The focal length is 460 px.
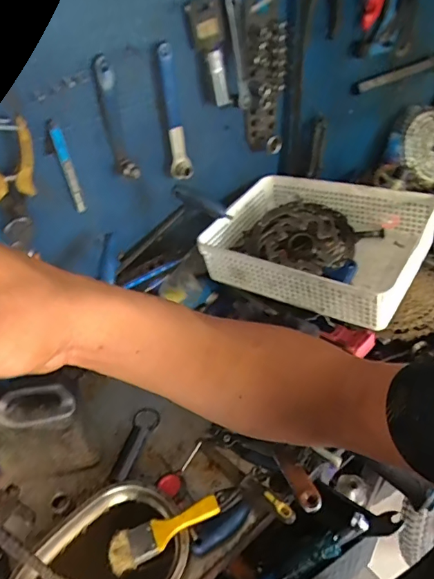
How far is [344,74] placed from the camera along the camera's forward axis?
86.6 cm

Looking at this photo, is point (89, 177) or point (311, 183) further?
point (311, 183)

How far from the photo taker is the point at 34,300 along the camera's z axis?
8.08 inches

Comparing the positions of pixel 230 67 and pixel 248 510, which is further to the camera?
pixel 230 67

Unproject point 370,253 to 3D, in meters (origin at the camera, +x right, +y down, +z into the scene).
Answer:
(0.255, -0.059, 0.757)

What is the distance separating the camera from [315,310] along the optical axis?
693mm

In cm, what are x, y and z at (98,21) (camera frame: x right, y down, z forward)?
(-14.8, -33.5, 56.9)

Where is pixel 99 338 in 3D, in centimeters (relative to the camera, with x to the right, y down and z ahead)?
(-6.2, 2.6, 23.9)

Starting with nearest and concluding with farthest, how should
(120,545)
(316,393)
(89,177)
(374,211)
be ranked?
(316,393) < (120,545) < (89,177) < (374,211)

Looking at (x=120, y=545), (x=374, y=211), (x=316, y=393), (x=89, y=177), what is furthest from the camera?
(x=374, y=211)

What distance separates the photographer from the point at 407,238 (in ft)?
2.520

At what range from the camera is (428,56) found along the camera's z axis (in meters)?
1.009

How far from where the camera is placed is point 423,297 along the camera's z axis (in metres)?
0.712

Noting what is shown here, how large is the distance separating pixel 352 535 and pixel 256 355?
1.630 ft

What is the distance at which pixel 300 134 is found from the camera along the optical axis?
869 mm

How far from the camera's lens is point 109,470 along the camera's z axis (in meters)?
0.649

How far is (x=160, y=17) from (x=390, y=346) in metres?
0.562

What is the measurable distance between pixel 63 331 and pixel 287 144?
29.30 inches

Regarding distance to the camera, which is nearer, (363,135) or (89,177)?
(89,177)

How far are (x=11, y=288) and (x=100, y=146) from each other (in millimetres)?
488

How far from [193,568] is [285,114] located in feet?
2.397

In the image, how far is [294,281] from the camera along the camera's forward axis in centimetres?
67.6

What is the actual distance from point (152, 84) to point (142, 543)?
1.967ft
